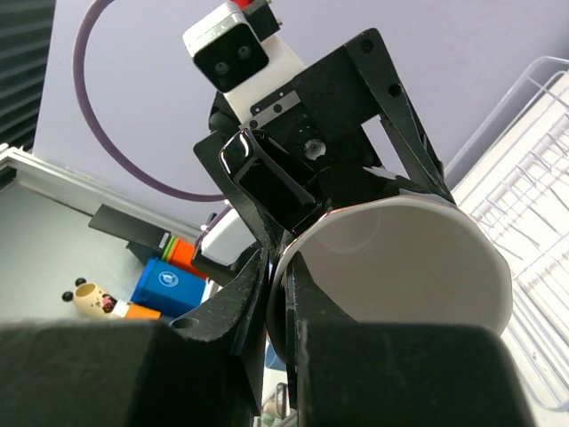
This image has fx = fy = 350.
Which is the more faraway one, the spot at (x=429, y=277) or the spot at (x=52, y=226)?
The spot at (x=52, y=226)

